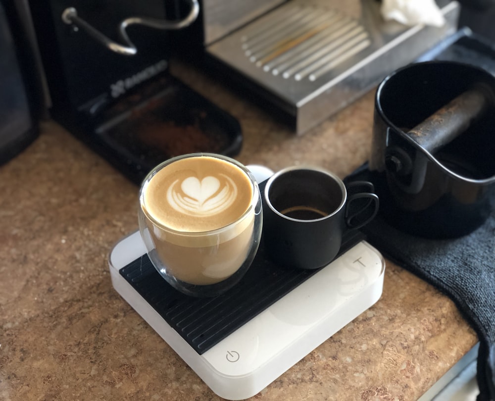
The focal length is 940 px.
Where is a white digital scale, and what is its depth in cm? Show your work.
Pixel: (263, 328)
Edge pixels: (146, 321), (378, 299)
Apparent span = √((378 - 146)² + (321 - 299)²) = 233 px
True span ≈ 16.9 cm
Distance from the camera = focal length · true span / apparent span = 940 · 16.9 / 233 = 68.2 cm
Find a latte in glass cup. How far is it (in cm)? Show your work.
Pixel: (200, 222)
Edge pixels: (195, 153), (205, 295)
Apparent span = √((205 - 195)² + (295 - 153)²) = 142 px
True span ≈ 9.9 cm
Distance from the camera = focal length · true span / apparent span = 940 · 9.9 / 142 = 65.5 cm
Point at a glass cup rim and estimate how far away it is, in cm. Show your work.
Pixel: (209, 231)
Edge pixels: (139, 197), (259, 191)
Apparent span = √((259 - 139)² + (197 - 191)²) = 120 px
True span ≈ 8.3 cm
Distance from the camera = focal length · true span / apparent span = 940 · 8.3 / 120 = 65.0 cm
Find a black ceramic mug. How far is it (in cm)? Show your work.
Pixel: (312, 215)
Edge pixels: (264, 240), (371, 184)
Apparent span = √((371 - 264)² + (240 - 184)²) = 121 px
True span ≈ 9.0 cm
Distance from the camera = focal length · true span / apparent span = 940 · 9.0 / 121 = 69.9 cm
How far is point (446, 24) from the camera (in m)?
0.96
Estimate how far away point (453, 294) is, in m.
0.72
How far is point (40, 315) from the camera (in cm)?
71.9
